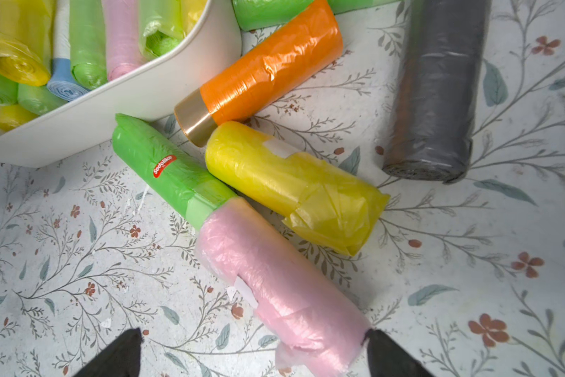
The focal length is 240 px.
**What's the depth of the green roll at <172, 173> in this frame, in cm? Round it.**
The green roll at <172, 173> lies at roughly 21cm from the camera.

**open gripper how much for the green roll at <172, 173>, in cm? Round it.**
The estimated width of the green roll at <172, 173> is 4cm.

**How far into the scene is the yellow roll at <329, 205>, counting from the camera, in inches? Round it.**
The yellow roll at <329, 205> lies at roughly 6in from the camera.

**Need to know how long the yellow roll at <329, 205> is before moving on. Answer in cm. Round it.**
The estimated length of the yellow roll at <329, 205> is 14cm.

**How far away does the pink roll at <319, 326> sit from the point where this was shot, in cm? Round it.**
In camera coordinates, the pink roll at <319, 326> has a depth of 15cm.

